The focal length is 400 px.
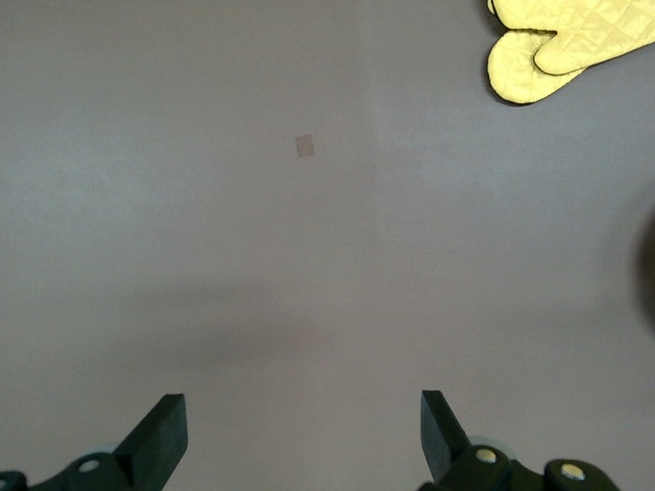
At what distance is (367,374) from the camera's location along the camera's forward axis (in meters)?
0.59

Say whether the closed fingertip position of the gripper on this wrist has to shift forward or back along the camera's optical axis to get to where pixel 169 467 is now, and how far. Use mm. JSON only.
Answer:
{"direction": "back", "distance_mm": 30}

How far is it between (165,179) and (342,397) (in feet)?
1.36

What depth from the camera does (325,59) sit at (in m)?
0.54

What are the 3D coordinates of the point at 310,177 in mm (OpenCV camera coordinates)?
(-28, -103, 562)

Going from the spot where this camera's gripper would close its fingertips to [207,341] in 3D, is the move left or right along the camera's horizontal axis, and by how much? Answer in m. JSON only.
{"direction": "left", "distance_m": 0.175}

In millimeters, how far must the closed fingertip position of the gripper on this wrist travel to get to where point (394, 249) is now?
423

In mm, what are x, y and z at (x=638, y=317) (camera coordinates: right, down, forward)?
(447, 98, 572)

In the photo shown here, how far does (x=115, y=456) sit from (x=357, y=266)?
1.552 ft

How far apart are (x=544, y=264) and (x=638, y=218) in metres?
0.14

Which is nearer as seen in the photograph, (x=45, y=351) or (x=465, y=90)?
(x=465, y=90)

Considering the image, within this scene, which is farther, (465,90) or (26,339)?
(26,339)

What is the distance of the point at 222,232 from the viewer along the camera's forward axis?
575 mm

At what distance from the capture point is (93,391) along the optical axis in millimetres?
611

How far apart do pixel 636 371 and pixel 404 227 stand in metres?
0.41

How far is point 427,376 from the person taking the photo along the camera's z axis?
59.1cm

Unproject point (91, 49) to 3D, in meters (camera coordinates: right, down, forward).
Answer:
(-0.336, -0.282, 0.552)

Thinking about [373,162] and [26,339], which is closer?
[373,162]

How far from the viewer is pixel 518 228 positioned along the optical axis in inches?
22.13

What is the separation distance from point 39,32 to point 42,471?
66.4 centimetres

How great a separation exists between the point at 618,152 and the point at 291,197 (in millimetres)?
461

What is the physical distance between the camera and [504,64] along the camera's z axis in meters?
0.52

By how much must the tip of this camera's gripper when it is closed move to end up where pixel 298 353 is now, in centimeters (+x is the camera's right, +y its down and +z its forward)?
(-3.8, 9.2, 42.8)

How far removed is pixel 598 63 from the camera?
53.3 centimetres

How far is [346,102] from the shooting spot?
55.0 cm
